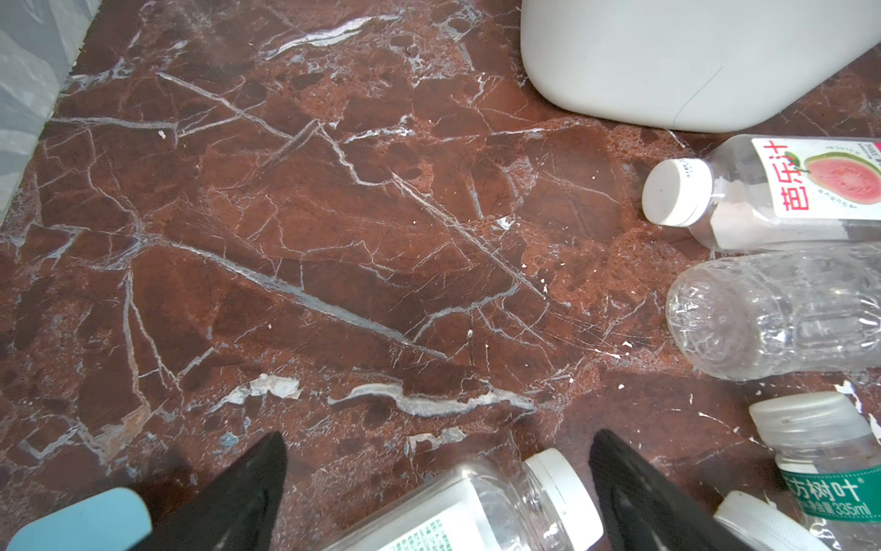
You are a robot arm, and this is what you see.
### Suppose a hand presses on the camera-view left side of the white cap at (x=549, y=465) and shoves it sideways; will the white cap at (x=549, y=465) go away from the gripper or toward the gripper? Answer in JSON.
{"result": "away from the gripper"}

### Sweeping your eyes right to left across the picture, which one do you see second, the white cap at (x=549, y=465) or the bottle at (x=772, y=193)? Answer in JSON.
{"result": "the white cap"}

